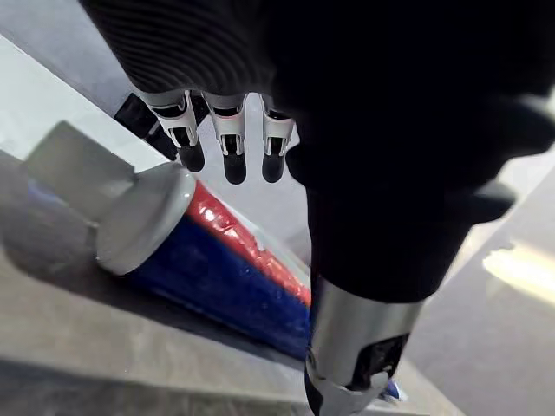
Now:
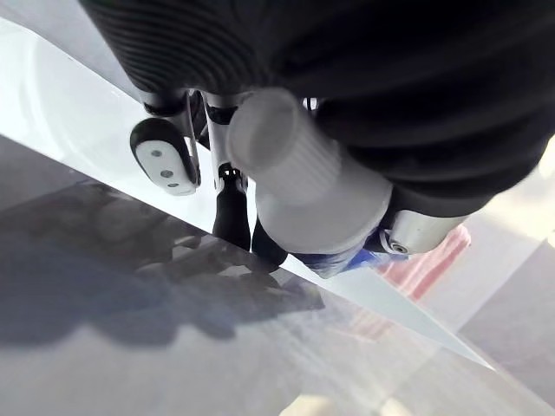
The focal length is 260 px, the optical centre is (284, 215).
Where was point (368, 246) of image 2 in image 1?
on the gripper
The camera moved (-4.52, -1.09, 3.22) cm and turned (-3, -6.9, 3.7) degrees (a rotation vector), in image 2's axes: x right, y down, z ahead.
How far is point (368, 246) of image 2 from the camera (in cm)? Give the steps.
Same point in image 1: it moves with the camera, so can't triangulate
Estimated depth ~ 10.2 cm
